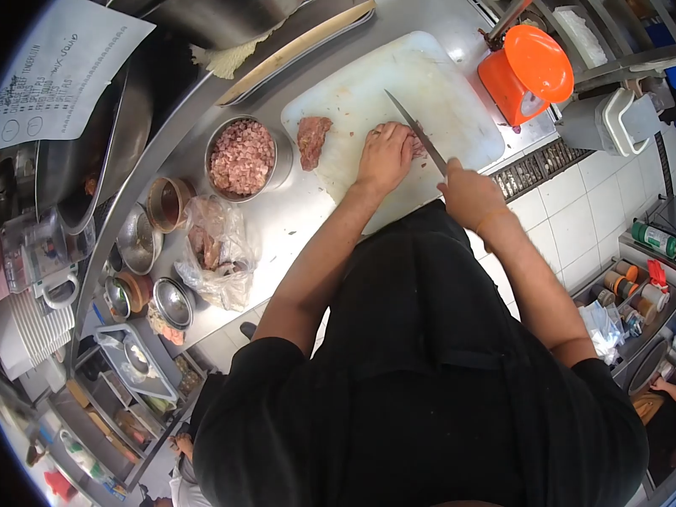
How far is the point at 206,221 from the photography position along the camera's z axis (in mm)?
567

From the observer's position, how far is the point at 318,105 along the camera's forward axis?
48.5 cm

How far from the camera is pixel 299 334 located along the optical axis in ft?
1.085

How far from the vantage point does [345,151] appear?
0.509 meters

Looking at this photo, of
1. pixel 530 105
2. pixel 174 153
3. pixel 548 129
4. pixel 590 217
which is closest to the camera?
pixel 530 105

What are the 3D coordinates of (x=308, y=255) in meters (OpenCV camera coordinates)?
(-0.048, 0.003, 0.416)

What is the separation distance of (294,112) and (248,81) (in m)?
0.144

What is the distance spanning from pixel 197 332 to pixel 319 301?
0.670 meters

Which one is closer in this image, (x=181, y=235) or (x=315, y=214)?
(x=315, y=214)

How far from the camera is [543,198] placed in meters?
1.168

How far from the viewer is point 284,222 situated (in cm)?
60.9

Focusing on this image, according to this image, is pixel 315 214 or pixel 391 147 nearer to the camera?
pixel 391 147

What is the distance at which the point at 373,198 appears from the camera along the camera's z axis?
1.454ft

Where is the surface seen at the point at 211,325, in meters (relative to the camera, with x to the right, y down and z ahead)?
(-0.420, 0.232, 0.759)

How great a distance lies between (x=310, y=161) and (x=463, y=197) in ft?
1.010

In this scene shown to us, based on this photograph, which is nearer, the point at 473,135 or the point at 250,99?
the point at 473,135

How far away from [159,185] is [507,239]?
785mm

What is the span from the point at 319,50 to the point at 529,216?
1412 millimetres

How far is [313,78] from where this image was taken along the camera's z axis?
1.558ft

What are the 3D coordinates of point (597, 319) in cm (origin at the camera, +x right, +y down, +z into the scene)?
(135.8, 35.1, 80.9)

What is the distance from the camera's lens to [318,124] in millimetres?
474

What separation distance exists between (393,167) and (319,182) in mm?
190

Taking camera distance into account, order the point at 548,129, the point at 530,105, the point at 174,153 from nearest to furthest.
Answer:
the point at 530,105
the point at 548,129
the point at 174,153
